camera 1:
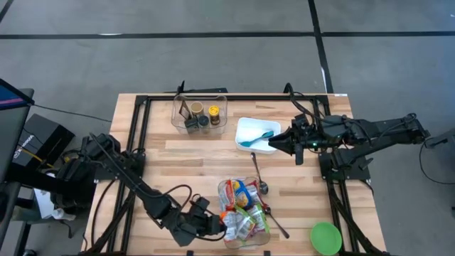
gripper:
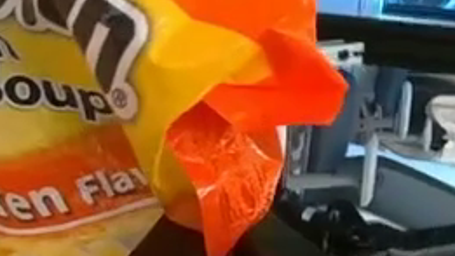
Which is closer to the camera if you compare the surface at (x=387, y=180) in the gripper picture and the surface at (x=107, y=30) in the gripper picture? the surface at (x=107, y=30) in the gripper picture
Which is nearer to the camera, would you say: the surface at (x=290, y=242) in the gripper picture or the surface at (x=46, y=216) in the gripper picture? the surface at (x=290, y=242) in the gripper picture
